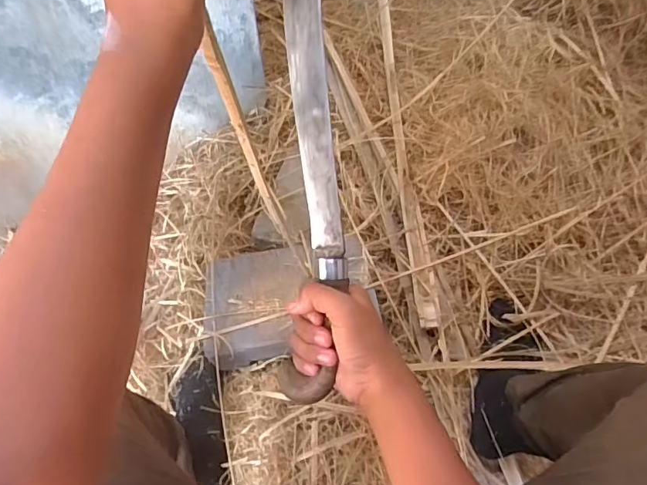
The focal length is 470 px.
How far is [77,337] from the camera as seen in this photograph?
0.215m

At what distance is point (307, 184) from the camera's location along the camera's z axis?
1.425 feet

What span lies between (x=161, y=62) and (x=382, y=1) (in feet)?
3.382

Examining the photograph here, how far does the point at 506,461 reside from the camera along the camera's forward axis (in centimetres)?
70.9

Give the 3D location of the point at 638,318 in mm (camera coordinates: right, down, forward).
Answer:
(481, 117, 756)

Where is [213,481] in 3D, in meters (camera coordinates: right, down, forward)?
(-0.160, 0.345, 0.677)

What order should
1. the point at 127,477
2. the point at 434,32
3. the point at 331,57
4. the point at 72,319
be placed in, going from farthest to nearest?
the point at 434,32
the point at 331,57
the point at 127,477
the point at 72,319

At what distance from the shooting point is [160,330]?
82.0 cm

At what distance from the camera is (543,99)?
0.842 m

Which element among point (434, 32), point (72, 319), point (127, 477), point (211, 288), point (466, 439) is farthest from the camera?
point (434, 32)

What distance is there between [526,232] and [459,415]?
30.6 centimetres

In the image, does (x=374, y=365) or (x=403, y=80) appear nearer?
(x=374, y=365)

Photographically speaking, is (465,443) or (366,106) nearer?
(465,443)

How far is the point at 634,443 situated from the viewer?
34.4 centimetres

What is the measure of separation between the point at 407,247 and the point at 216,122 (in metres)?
0.461

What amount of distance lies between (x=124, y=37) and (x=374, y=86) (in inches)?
33.19

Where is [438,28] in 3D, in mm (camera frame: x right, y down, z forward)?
(265, -499, 1107)

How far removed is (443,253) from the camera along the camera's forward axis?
82.7cm

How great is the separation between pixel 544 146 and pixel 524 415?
1.424 ft

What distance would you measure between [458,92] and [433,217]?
23.8 centimetres

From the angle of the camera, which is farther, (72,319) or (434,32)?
(434,32)

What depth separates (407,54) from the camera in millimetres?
1046

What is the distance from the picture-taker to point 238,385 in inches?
29.91
